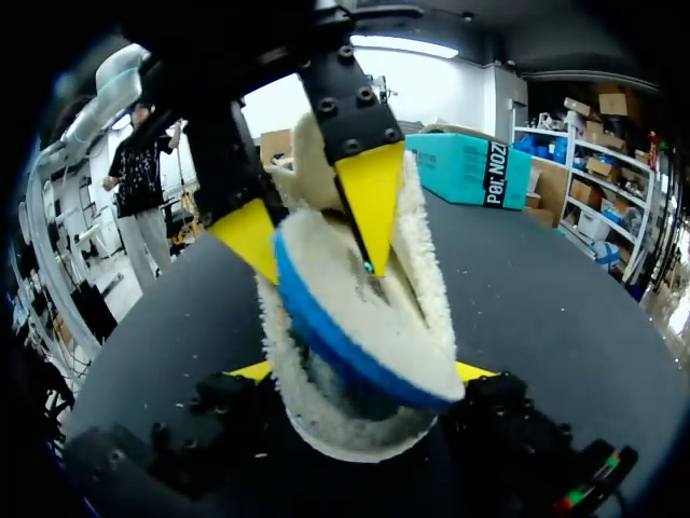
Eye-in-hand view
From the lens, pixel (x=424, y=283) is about 9.1 centimeters away.
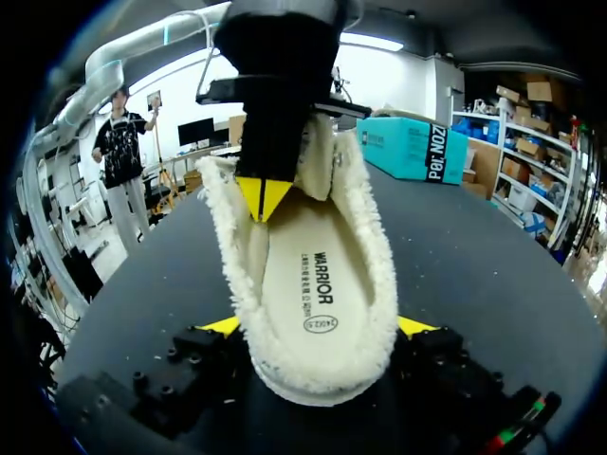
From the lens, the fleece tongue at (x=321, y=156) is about 13.5 centimeters away.
